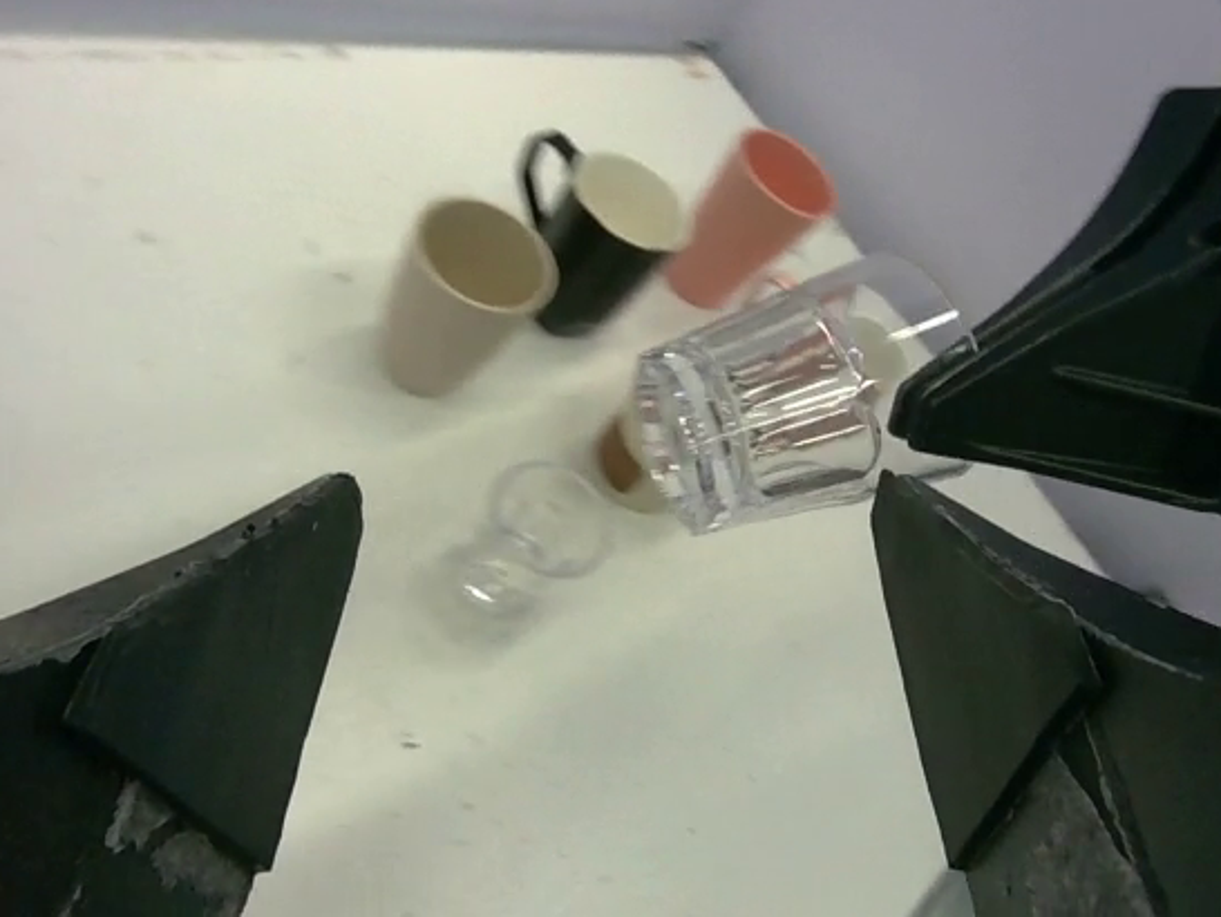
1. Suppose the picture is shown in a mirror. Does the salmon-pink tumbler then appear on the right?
no
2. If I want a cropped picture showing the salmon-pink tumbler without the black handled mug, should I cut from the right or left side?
left
